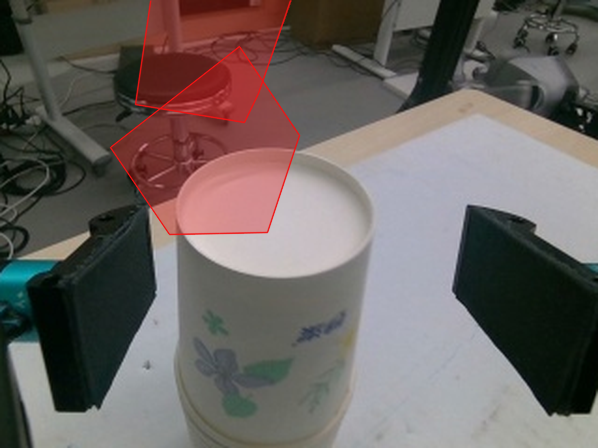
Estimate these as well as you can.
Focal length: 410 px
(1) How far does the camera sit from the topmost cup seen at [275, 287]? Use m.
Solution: 0.09
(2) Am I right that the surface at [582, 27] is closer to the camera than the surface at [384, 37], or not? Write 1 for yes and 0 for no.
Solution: 0
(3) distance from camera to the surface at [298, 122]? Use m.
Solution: 1.76
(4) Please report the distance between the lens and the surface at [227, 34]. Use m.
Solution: 2.49
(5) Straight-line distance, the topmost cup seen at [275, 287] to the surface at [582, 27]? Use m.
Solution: 4.10
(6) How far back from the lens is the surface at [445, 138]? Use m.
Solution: 0.51
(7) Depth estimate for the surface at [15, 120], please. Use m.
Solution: 1.52
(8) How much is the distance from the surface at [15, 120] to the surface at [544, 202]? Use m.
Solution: 1.80
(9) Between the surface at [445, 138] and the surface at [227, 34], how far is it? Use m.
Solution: 2.34
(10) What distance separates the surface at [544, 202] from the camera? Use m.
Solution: 0.43
